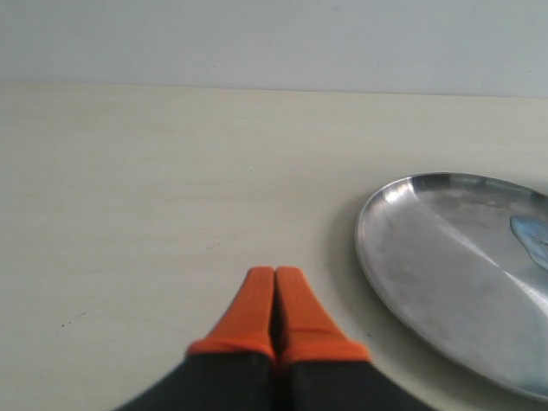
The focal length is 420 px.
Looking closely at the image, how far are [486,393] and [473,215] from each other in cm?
18.5

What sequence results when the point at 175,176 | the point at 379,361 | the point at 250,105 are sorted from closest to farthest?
the point at 379,361
the point at 175,176
the point at 250,105

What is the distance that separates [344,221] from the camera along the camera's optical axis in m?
0.402

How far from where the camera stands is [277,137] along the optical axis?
1.720ft

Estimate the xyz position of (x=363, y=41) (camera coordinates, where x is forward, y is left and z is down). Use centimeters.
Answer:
(60.5, -12.8, -23.6)

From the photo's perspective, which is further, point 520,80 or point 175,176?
point 520,80

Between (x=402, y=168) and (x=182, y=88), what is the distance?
13.04 inches

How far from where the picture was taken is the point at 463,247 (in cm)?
37.8

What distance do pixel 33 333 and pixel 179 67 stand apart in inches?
16.67

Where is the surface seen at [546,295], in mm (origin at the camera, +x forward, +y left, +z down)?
(341, -214, 70)

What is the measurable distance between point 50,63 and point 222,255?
1.391 feet

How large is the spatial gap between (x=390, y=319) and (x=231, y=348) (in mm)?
265

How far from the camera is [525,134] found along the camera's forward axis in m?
0.579

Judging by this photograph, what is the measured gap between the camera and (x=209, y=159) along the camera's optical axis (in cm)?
47.1

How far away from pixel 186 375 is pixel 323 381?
21 millimetres

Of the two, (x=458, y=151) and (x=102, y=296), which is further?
(x=458, y=151)

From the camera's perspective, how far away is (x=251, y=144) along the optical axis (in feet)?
1.654

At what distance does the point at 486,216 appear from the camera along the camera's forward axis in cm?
41.5

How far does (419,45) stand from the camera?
24.24 inches

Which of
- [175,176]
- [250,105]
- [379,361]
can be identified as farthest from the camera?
[250,105]

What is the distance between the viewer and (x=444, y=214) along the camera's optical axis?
1.354ft

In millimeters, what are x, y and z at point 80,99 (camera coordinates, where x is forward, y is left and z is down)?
(563, 255, -141)

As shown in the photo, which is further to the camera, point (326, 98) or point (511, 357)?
point (326, 98)
